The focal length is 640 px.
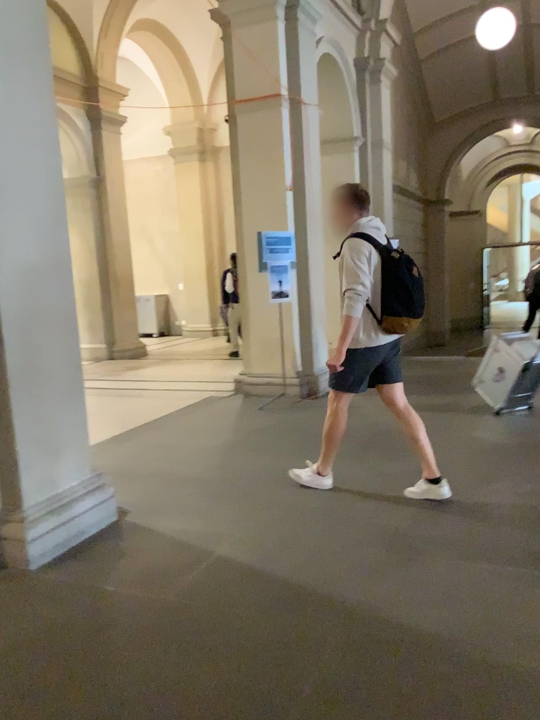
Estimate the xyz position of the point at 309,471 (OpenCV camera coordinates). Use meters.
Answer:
(0.26, 0.73, 4.21)

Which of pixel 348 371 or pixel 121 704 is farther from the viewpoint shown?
pixel 348 371

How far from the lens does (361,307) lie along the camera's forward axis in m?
3.74

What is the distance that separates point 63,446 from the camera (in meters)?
3.55

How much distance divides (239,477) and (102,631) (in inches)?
75.9

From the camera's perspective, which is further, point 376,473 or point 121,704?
point 376,473

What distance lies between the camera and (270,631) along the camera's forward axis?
2.53 metres

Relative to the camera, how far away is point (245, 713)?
206 cm

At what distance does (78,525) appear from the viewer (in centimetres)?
348

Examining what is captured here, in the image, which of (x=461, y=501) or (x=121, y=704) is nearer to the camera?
(x=121, y=704)

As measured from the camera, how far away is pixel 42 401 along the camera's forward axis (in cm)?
342

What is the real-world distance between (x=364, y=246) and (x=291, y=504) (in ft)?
5.22

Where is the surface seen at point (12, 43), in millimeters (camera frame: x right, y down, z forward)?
(-1269, -1560, 3202)

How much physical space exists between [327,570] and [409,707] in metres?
0.98

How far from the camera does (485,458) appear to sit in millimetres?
4516

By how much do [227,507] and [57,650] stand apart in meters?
1.53

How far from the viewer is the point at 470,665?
2.24 metres

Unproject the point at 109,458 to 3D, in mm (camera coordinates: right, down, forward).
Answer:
(-1222, 752, 4910)

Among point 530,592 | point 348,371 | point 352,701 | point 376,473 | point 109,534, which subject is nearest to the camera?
point 352,701

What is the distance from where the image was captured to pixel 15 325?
10.5ft

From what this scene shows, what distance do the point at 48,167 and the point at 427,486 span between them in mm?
2762

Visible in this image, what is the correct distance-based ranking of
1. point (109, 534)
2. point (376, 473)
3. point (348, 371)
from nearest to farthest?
point (109, 534) < point (348, 371) < point (376, 473)

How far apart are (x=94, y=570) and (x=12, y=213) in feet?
5.90
